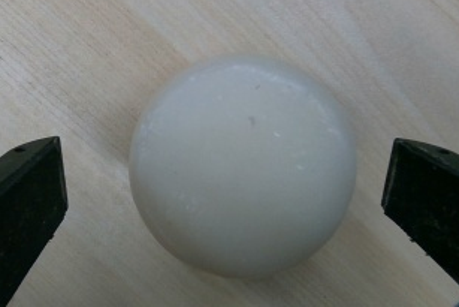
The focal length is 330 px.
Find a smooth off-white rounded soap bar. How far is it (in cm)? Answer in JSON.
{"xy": [241, 171], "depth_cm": 8.8}
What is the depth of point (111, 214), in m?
0.129
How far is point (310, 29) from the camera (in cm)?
11.8
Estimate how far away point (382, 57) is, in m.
0.118
